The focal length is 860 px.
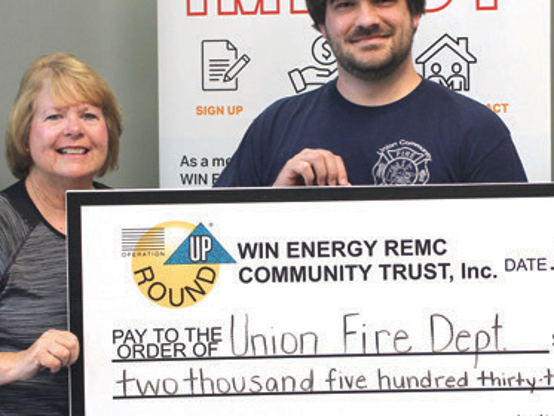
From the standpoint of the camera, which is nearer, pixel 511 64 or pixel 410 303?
pixel 410 303

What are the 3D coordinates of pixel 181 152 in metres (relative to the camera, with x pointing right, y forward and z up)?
(-0.30, 2.76, 0.18)

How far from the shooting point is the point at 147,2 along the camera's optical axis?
3.05 metres

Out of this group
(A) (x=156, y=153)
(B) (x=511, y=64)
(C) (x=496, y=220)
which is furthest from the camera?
(A) (x=156, y=153)

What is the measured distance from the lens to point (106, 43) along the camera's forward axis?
2991 millimetres

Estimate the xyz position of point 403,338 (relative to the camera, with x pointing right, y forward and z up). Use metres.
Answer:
(0.25, 1.68, -0.26)

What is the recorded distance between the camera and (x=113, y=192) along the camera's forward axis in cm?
171

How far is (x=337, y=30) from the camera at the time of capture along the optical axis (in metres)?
1.92

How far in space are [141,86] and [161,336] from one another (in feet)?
5.03

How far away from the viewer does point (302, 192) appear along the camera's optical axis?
1694 millimetres

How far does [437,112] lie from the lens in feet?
6.30

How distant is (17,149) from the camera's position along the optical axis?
1957 millimetres

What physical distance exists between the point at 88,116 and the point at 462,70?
1.19 m

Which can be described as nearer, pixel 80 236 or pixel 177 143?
pixel 80 236

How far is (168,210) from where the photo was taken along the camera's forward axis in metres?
1.71

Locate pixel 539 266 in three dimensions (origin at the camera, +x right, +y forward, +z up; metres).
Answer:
(0.51, 1.65, -0.11)

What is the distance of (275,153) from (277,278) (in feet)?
1.32

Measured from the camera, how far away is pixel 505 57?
2.55 m

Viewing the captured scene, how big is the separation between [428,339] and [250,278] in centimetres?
37

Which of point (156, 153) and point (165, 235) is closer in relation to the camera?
point (165, 235)

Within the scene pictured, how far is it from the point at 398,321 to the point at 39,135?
864 mm

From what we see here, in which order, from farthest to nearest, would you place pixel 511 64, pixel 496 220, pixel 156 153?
pixel 156 153, pixel 511 64, pixel 496 220

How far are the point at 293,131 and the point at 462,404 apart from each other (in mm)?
728
